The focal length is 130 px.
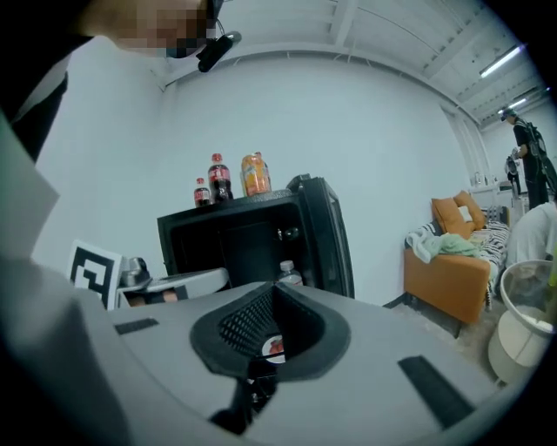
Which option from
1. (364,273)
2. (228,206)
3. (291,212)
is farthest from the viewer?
(364,273)

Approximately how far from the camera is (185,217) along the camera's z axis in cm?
27.8

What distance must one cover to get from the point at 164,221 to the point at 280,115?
1043 millimetres

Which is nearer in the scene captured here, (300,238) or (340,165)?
(300,238)

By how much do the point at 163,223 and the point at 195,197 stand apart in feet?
0.65

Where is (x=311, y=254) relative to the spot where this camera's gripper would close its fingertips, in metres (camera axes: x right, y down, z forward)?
(0.084, 0.026, 0.177)

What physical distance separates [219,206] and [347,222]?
829 millimetres

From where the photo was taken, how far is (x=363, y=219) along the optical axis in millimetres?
839

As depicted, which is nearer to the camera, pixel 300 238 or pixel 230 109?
pixel 300 238

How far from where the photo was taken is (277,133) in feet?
2.80

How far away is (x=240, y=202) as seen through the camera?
0.959 feet

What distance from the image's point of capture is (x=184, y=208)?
84.1 cm

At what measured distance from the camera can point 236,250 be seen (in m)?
0.58

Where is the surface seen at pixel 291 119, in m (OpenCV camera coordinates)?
(0.108, -0.755, 0.854)

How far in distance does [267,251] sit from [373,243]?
0.80 m

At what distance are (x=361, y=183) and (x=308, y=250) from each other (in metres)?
0.84

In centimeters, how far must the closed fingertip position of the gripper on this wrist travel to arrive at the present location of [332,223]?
19.2

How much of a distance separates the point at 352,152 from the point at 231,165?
2.904ft

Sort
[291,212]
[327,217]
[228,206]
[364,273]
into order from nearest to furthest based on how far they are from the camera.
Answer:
[327,217] → [228,206] → [291,212] → [364,273]

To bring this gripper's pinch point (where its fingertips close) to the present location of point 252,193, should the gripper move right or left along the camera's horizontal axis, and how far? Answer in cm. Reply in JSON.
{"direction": "left", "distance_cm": 5.2}

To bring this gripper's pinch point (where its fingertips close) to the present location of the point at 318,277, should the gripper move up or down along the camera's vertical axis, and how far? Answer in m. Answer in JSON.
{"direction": "down", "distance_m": 0.073}

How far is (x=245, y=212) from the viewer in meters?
0.30

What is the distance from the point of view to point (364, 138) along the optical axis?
849mm

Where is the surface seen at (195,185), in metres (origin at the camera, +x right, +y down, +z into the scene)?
(-0.587, -0.248, 0.846)

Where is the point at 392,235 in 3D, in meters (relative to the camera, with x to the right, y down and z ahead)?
(0.904, 0.126, 0.835)

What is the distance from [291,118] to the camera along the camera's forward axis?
854 millimetres
